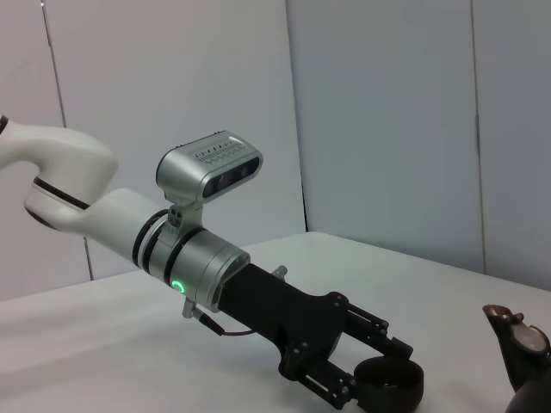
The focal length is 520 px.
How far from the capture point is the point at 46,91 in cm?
75.8

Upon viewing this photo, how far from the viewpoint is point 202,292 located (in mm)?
404

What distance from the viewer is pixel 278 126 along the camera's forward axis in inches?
37.73

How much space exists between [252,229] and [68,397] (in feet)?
1.743

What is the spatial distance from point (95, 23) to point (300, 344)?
0.623 meters

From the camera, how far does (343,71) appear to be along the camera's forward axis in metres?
0.848

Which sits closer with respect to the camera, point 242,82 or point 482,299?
point 482,299

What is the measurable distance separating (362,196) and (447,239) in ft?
0.578

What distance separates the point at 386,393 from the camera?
364 mm

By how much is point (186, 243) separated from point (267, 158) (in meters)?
0.555

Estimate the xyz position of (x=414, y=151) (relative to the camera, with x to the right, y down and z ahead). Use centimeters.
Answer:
(19.4, -8.3, 75.9)

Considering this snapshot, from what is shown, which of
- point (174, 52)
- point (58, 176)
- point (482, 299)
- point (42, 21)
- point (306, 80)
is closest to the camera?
point (58, 176)

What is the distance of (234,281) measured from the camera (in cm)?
40.5

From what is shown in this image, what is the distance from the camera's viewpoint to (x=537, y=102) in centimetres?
58.8

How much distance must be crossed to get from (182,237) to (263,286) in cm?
7.5

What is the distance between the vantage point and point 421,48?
0.709 meters

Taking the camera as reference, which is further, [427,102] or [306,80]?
[306,80]

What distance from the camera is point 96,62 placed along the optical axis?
0.786 m

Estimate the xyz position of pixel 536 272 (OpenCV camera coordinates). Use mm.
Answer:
(308, 78, 635)

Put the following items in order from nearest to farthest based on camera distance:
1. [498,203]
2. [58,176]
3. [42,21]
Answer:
[58,176] < [498,203] < [42,21]

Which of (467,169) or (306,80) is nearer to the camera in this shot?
(467,169)

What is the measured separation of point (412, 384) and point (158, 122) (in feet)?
2.002

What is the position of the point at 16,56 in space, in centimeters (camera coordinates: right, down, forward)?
(-36.9, -21.1, 73.4)
